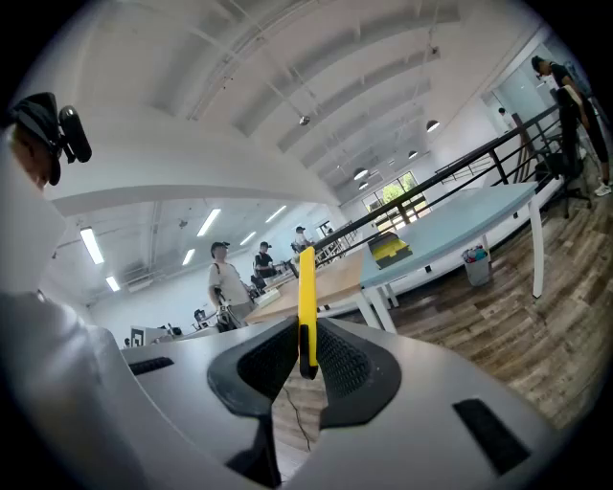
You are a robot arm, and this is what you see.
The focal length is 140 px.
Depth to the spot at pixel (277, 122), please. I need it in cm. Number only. 263.9
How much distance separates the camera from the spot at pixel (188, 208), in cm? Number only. 319.3
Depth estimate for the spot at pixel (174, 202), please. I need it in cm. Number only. 276.8
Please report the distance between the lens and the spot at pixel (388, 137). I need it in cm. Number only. 455.2
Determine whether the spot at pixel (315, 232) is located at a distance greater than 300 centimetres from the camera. yes
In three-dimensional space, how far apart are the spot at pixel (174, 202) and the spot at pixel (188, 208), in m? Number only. 0.436
